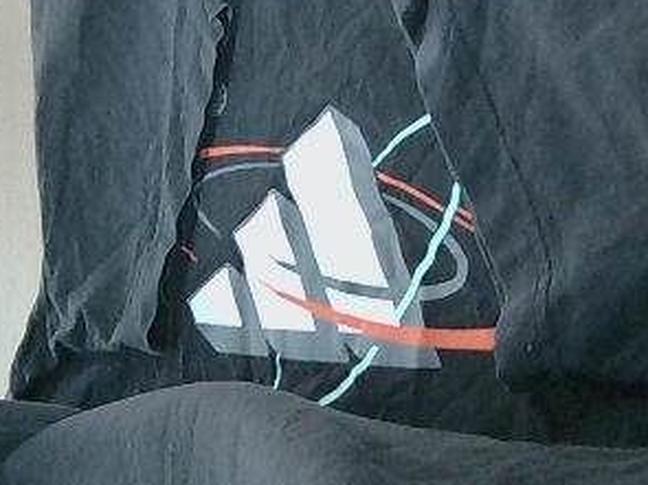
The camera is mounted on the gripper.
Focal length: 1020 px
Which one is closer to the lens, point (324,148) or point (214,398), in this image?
point (214,398)
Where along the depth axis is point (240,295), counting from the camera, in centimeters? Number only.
50.5
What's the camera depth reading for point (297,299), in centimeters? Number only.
47.6
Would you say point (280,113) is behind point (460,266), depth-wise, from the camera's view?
Yes
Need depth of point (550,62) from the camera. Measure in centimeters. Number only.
38.7
